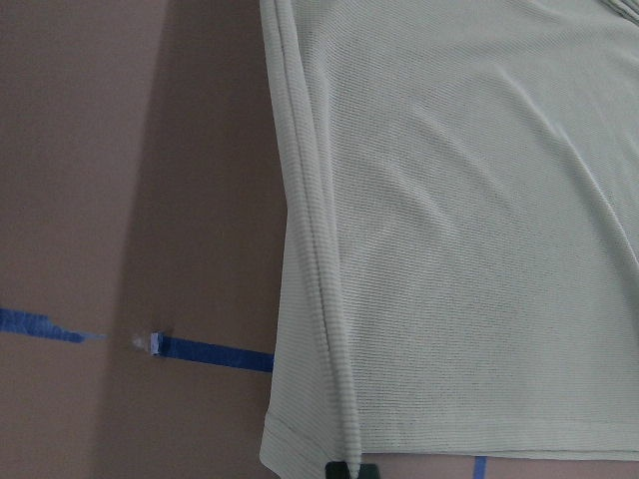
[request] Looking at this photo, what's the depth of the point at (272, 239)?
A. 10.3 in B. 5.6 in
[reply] A. 10.3 in
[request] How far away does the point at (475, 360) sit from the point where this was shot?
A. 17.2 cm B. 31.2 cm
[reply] B. 31.2 cm
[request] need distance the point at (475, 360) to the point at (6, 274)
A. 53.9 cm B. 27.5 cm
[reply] B. 27.5 cm
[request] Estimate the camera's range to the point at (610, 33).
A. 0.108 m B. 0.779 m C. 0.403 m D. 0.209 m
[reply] C. 0.403 m
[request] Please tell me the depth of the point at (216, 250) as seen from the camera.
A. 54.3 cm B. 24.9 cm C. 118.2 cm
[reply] B. 24.9 cm
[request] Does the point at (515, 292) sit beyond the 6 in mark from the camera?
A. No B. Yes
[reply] B. Yes
